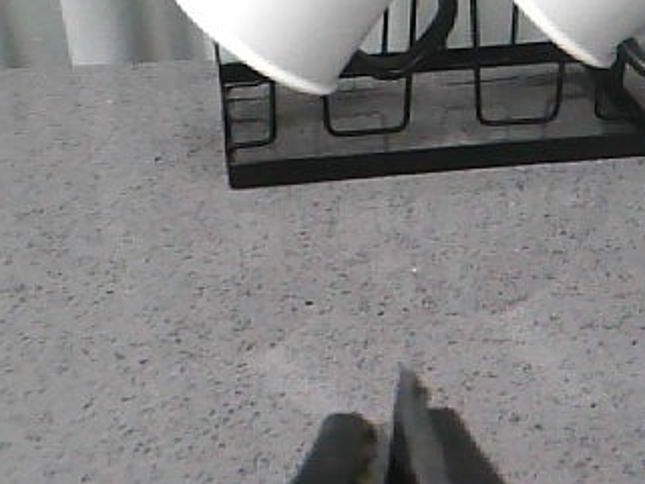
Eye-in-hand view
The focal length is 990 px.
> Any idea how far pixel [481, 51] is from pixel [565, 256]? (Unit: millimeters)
Approx. 210 mm
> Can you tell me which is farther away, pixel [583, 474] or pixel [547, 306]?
Pixel [547, 306]
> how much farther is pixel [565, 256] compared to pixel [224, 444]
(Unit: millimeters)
Approx. 92 mm
